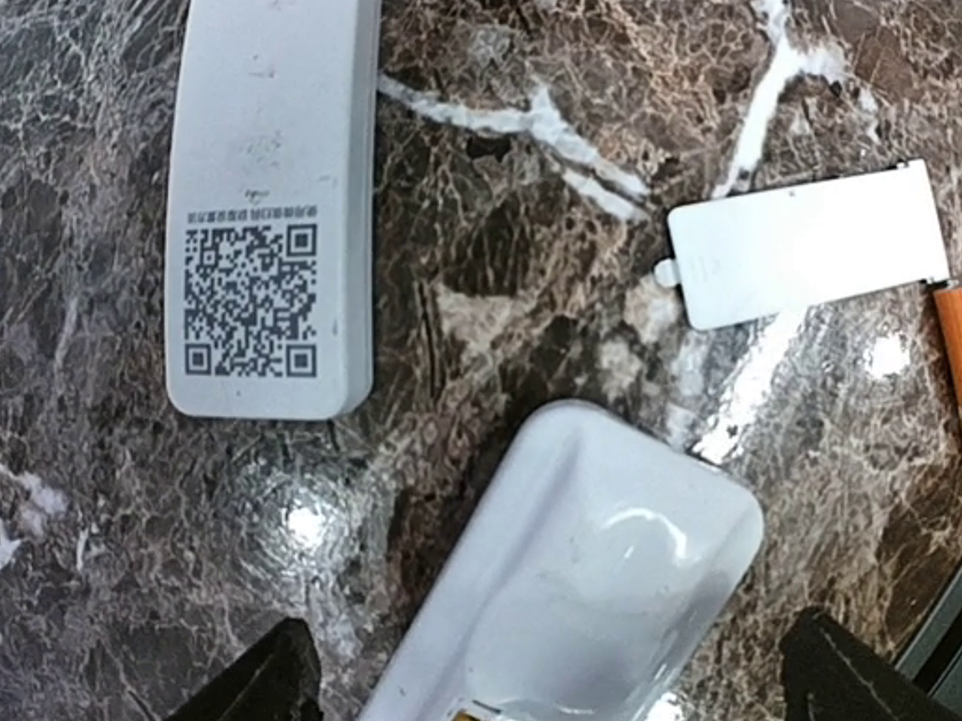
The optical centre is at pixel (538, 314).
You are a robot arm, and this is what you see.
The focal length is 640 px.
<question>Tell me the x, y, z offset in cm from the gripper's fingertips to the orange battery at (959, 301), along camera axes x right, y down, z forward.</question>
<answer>(8.5, -5.7, 2.1)</answer>
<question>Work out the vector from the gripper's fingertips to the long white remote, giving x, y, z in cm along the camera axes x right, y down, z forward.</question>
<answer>(-4.7, -7.7, 0.7)</answer>
